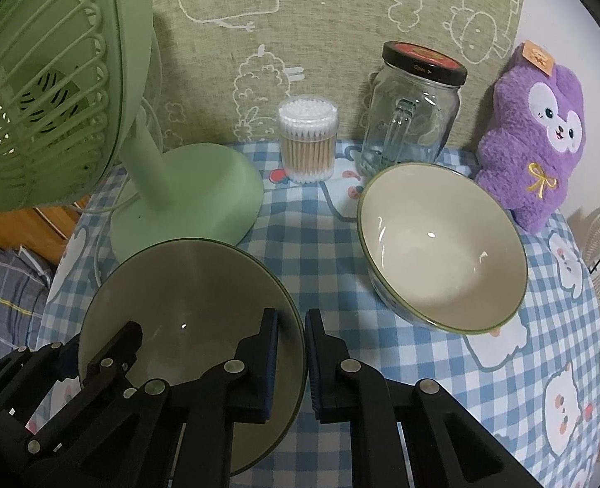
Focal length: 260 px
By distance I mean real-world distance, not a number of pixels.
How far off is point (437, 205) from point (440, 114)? The distance is about 0.074 m.
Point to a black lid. (424, 66)
